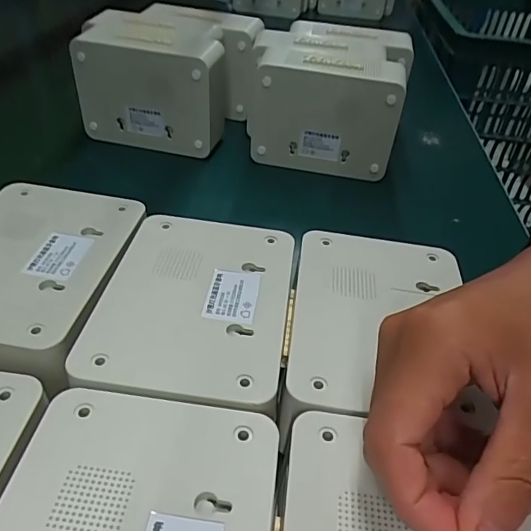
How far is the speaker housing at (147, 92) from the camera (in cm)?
51.5
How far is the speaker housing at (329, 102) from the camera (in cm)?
54.7
